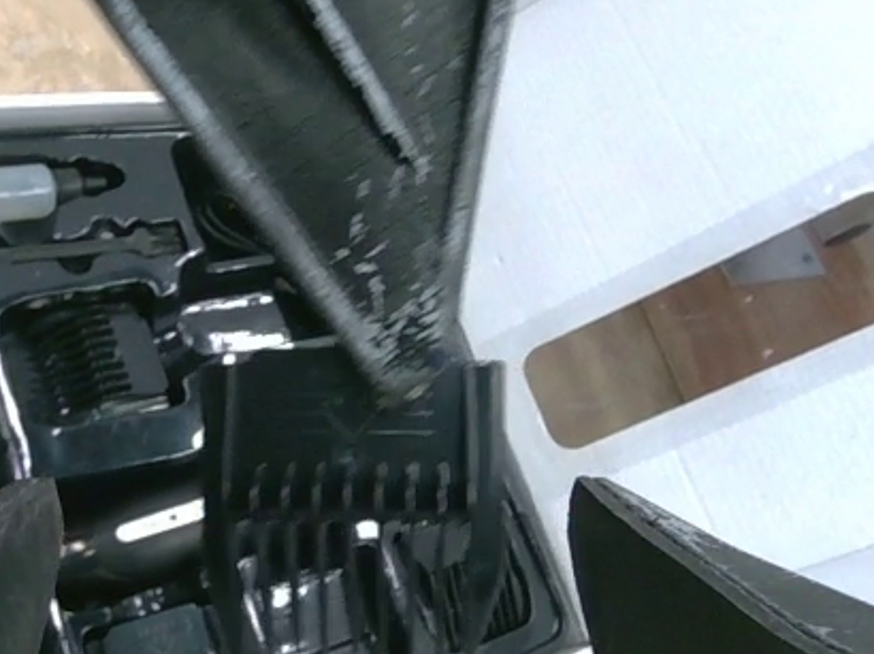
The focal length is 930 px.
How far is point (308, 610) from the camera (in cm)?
33.0
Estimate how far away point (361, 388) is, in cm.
14.5
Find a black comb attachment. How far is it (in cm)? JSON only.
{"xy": [344, 480], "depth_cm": 14.3}
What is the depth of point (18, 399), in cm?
31.9
